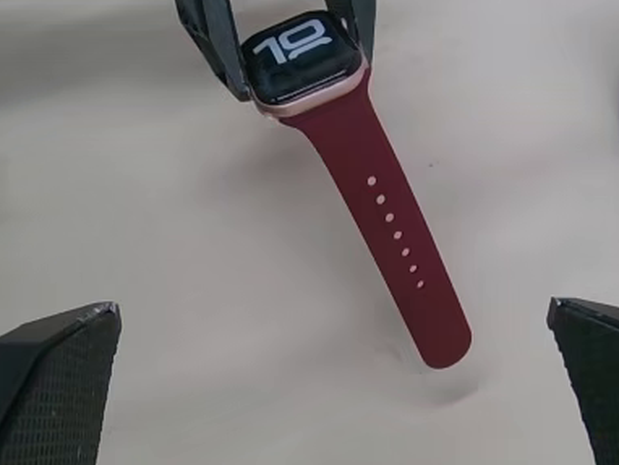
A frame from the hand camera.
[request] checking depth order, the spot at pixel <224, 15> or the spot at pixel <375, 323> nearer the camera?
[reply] spot at pixel <224, 15>
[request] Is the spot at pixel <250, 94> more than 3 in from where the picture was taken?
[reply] yes
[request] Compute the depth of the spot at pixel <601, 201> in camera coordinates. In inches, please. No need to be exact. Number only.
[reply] 11
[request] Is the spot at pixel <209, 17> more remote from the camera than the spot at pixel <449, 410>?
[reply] no
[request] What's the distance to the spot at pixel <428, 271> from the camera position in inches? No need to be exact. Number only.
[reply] 8
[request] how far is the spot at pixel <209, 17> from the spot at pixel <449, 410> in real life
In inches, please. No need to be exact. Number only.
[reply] 6
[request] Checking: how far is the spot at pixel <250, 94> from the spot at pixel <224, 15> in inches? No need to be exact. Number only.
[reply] 1
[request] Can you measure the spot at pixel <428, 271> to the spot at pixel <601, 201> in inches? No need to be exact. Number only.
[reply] 5
